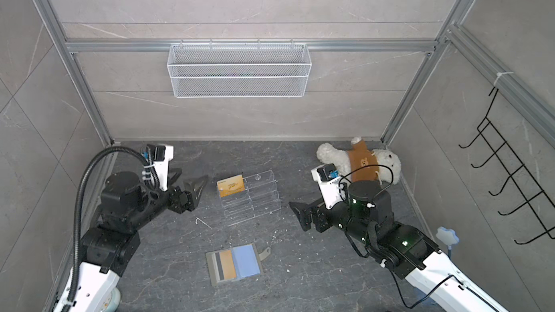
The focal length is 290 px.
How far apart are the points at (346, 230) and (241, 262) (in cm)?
38.5
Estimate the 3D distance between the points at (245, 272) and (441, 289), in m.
0.525
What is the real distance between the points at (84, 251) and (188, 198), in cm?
20.7
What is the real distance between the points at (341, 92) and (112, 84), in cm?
83.9
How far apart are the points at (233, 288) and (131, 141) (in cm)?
76.2
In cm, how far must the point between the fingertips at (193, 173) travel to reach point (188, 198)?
9.9
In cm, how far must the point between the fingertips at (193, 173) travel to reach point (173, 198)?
10.7
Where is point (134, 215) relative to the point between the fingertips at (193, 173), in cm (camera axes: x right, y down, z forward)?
-8.9, 7.3, -14.3
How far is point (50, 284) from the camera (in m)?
0.903
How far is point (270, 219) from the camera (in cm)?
99.8
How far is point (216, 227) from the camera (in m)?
0.976
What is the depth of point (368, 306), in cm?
82.6
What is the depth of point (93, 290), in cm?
44.1
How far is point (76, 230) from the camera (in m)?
0.453
